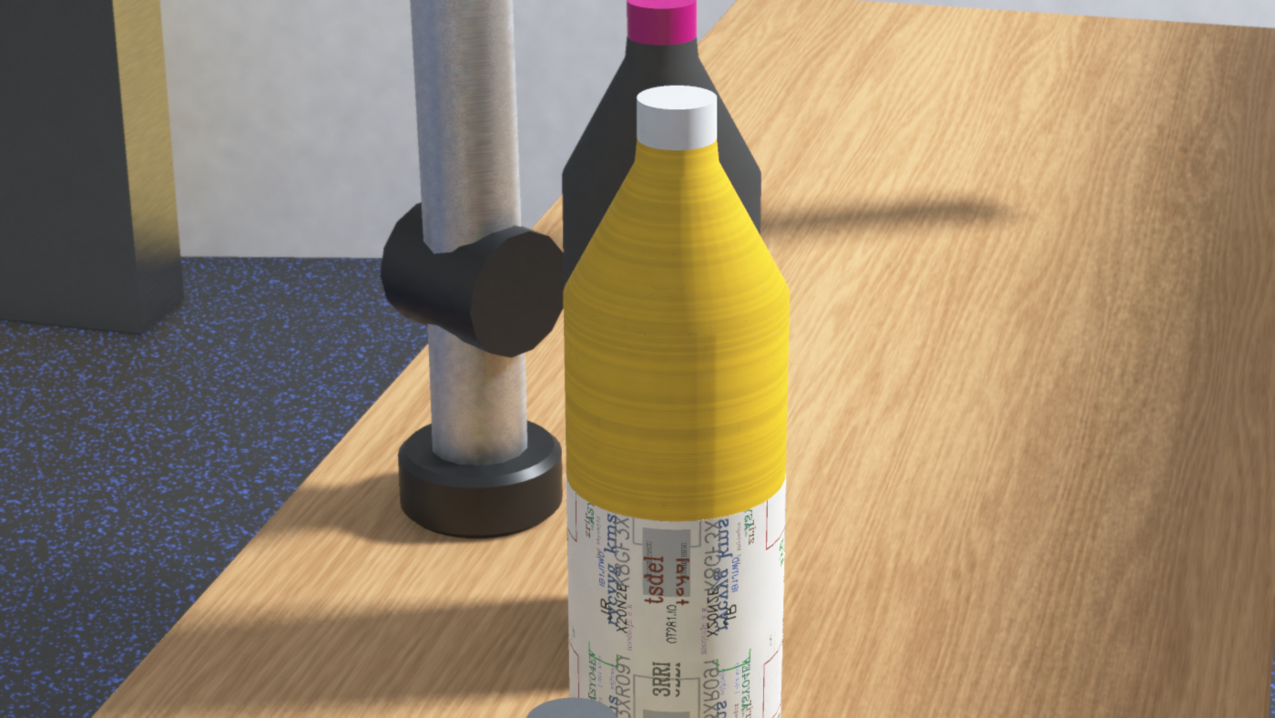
Looking through the camera, the spot at (564, 663) is about 1.162 m away.
Looking through the camera, the spot at (490, 525) is about 1.272 m away.
Looking through the camera, the spot at (708, 664) is about 0.981 m away.
Looking through the camera, the bottle located at (677, 436) is about 0.940 m away.
Looking through the camera, the spot at (702, 704) is about 0.988 m away.
